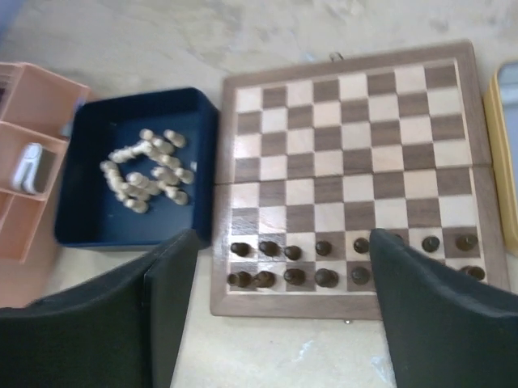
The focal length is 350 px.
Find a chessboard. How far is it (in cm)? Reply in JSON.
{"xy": [354, 147], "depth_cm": 37.5}
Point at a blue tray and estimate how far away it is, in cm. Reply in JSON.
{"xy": [99, 225], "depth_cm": 46.0}
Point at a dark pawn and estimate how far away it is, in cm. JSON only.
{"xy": [326, 278], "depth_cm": 33.9}
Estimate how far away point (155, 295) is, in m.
0.100
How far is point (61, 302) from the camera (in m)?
0.072
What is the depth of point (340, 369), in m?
0.349
